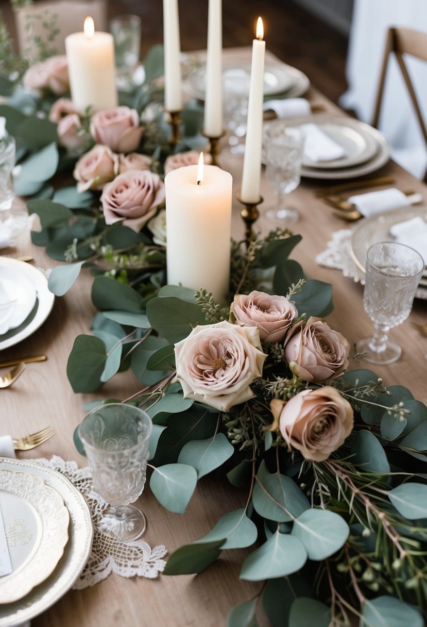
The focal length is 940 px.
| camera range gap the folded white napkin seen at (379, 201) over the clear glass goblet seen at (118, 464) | 537 mm. |
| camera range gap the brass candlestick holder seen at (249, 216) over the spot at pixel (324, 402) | 344 mm. |
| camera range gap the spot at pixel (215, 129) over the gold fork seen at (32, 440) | 397 mm. |
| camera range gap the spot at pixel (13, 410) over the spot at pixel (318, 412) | 193 mm. |
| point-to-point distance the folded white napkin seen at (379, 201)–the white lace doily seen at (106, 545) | 749 mm. |
